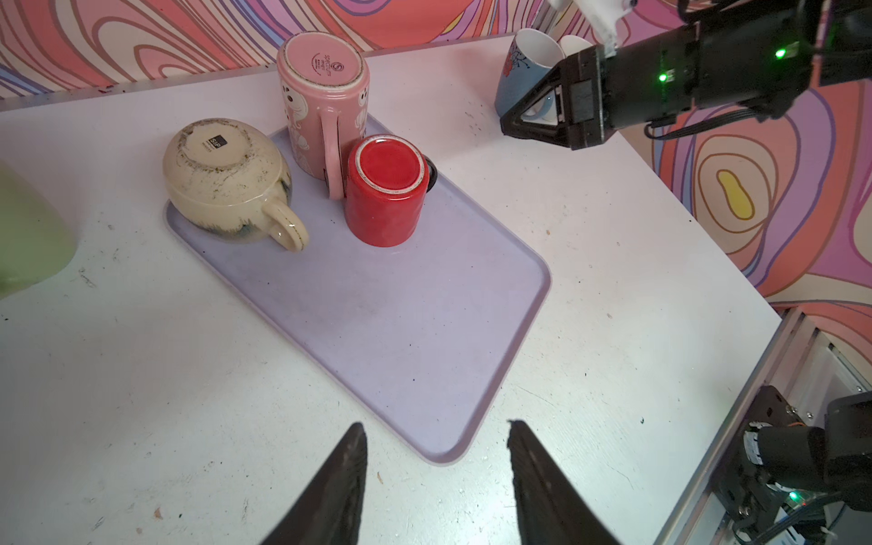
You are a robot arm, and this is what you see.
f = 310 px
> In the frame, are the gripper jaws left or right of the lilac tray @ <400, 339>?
right
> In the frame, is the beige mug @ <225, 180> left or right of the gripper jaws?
left
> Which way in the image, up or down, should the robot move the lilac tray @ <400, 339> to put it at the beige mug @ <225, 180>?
up
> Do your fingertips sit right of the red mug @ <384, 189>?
yes
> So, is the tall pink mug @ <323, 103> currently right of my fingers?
no
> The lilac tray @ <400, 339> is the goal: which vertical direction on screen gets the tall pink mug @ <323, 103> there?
down
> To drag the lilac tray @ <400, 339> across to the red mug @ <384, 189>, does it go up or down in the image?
up
